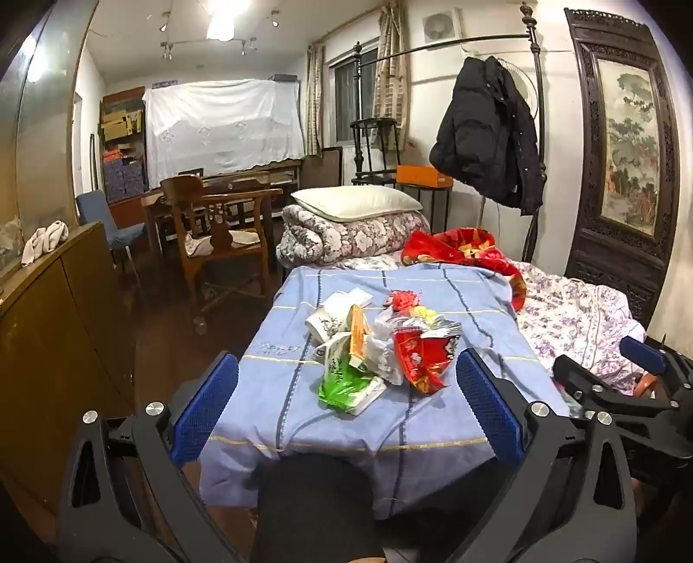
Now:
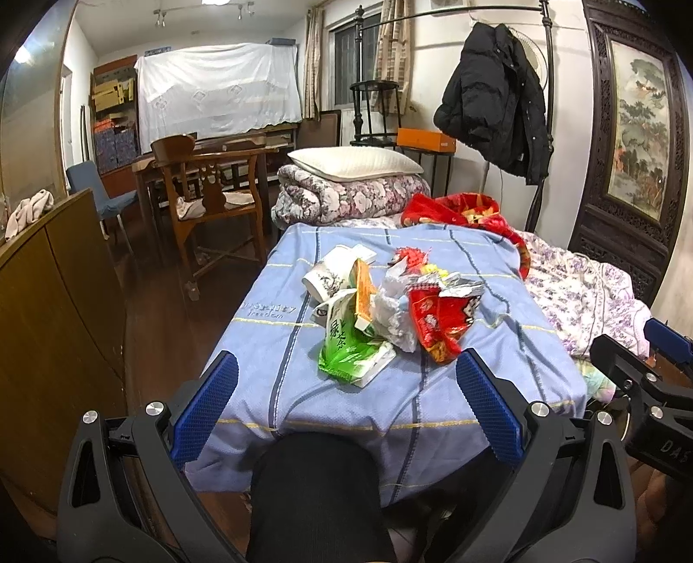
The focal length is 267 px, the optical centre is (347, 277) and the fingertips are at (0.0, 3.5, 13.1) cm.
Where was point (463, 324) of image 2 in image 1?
[445, 360]
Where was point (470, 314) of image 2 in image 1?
[450, 351]
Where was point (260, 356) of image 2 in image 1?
[268, 388]
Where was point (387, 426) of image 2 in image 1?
[377, 447]
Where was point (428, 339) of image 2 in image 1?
[414, 374]
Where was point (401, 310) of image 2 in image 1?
[388, 350]
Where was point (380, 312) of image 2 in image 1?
[371, 351]
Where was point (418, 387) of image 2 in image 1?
[404, 415]
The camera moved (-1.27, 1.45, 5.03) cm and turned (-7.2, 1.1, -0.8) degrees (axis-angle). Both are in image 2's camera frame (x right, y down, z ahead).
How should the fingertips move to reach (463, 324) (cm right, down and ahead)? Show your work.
In image 1: (445, 360)
Lens distortion: small
With the camera's turn undone = (445, 360) rotated by (7.2, -1.1, 0.8) degrees = (435, 325)
Parallax in x = 435 - 463 = -28 px
Pixels from centre = 435 - 347 = 88 px
Depth = (focal length * move right - pixels from centre * move ahead) / parallax = (267 * (-1.27) - 88 * 5.03) / (-28) = (-339.09 - 442.64) / (-28) = -781.73 / (-28) = 27.9 cm
Right of the camera ≈ 13.2 cm
Down from the camera ≈ 5.3 cm
Offset = (right, down, depth) - fingertips = (13.2, 5.3, 27.9) - (0.0, 3.5, 13.1) = (13.2, 1.8, 14.8) cm
Between the fingers? no
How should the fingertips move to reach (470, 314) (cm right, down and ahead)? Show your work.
In image 1: (450, 351)
Lens distortion: small
With the camera's turn undone = (450, 351) rotated by (7.2, -1.1, 0.8) degrees = (441, 317)
Parallax in x = 441 - 470 = -29 px
Pixels from centre = 441 - 347 = 94 px
Depth = (focal length * move right - pixels from centre * move ahead) / parallax = (267 * (-1.27) - 94 * 5.03) / (-29) = (-339.09 - 472.82) / (-29) = -811.91 / (-29) = 28.0 cm
Right of the camera ≈ 14.0 cm
Down from the camera ≈ 4.2 cm
Offset = (right, down, depth) - fingertips = (14.0, 4.2, 28.0) - (0.0, 3.5, 13.1) = (14.0, 0.7, 14.9) cm
Between the fingers? no
